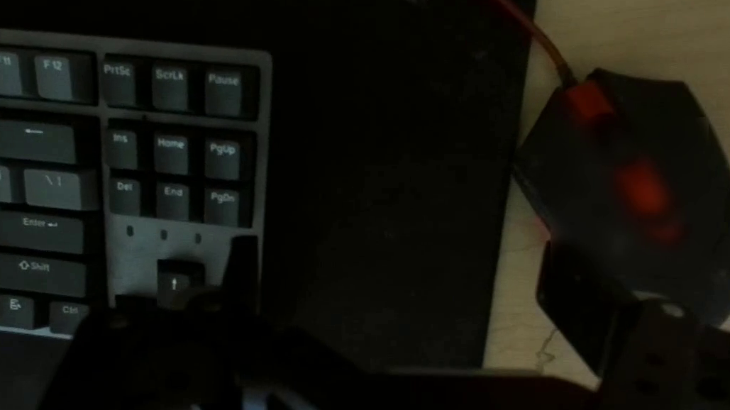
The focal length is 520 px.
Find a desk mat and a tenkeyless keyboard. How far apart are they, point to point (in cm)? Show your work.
Desk mat: pixel (385, 186), depth ≈ 22.2 cm
Tenkeyless keyboard: pixel (59, 179), depth ≈ 19.1 cm
Difference across the image ≈ 12.4 cm
Depth difference = 22.2 - 19.1 = 3.1 cm
Distance = sqrt(difference across the image^2 + depth difference^2) = sqrt(12.4^2 + 3.1^2) = 12.8 cm
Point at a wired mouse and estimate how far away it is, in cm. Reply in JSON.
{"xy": [640, 197], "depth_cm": 18.3}
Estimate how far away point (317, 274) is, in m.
0.233
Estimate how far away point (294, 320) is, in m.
0.239
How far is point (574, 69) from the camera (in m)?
0.205
